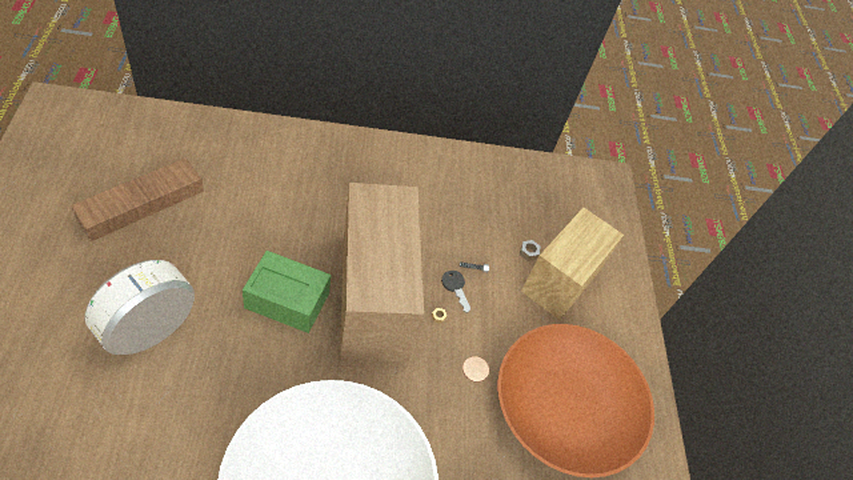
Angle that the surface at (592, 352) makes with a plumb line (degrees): 49
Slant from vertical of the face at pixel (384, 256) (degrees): 90
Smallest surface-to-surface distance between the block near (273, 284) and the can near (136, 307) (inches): 1.6
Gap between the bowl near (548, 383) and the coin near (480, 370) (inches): 0.8
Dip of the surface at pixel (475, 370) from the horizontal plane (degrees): 0
